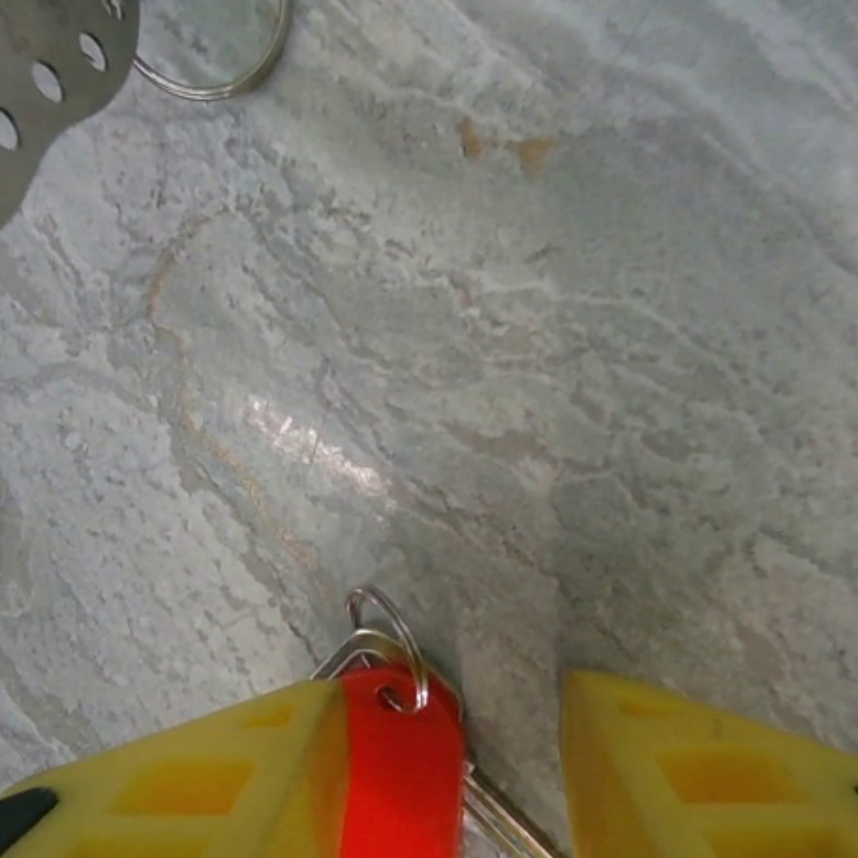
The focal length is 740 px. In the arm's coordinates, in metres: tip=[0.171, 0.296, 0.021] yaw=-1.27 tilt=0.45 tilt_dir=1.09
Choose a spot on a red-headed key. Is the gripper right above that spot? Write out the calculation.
Red-headed key: pixel (402, 770)
Spot straight below the gripper: (471, 687)
Gap right in the image ≈ -0.007 m
Gap up in the image ≈ -0.008 m
Image right, in the arm's axes = (cos(yaw), sin(yaw)) = (cos(-1.27), sin(-1.27)) = (0.296, -0.955)
Image up, in the arm's axes = (-sin(yaw), cos(yaw)) = (0.955, 0.296)
Move = gap right · image right + gap up · image up = -0.007 · (0.296, -0.955) + (-0.008) · (0.955, 0.296) = (-0.010, 0.004) m
New position = tip + move = (0.171, 0.296) + (-0.010, 0.004) = (0.161, 0.300) m
Length of the move = √((-0.010)² + 0.004²) = 0.011 m
Lined up (within 0.02 m)? 0.011 < 0.02, so yes
